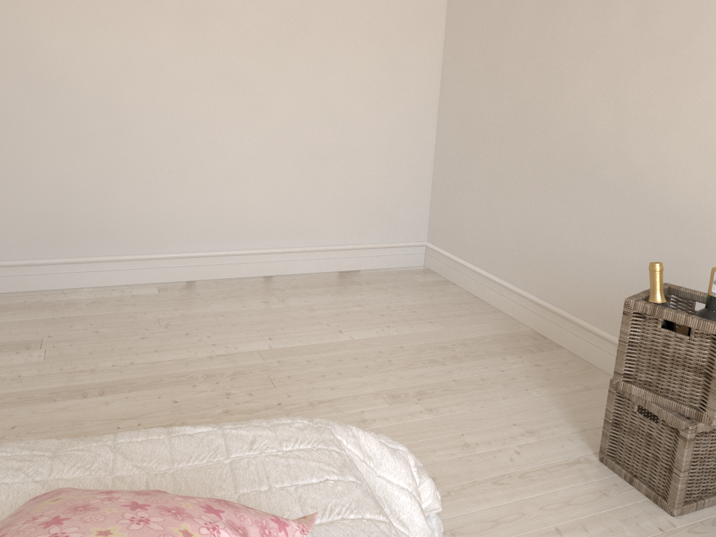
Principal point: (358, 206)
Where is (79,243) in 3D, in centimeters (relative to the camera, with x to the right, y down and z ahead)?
(-138, 18, 306)

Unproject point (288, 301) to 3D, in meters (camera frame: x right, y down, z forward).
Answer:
(-0.35, 0.47, 3.09)

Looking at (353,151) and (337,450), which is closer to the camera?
(337,450)

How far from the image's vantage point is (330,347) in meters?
2.57

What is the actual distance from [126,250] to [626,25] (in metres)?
2.52

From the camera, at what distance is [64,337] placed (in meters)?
2.51

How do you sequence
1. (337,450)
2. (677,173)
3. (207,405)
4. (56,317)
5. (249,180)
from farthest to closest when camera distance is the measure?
(249,180)
(56,317)
(677,173)
(207,405)
(337,450)

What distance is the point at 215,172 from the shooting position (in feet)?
10.7

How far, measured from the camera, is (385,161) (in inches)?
143

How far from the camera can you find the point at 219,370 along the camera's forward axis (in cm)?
230

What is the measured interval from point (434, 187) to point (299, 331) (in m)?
1.42

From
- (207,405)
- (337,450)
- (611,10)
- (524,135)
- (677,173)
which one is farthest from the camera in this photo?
(524,135)

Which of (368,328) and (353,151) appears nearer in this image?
(368,328)

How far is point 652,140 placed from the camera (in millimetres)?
2289

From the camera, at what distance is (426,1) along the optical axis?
11.6 ft

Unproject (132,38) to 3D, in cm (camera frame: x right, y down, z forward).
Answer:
(-109, -81, 297)

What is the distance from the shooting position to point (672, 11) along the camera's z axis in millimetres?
2199

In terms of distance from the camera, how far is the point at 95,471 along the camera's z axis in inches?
34.3

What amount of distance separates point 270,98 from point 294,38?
0.34 m

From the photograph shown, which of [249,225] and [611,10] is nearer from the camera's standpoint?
[611,10]

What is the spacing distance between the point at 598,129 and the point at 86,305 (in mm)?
2397

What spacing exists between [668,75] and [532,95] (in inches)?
29.4

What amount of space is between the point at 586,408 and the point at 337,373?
0.91 meters
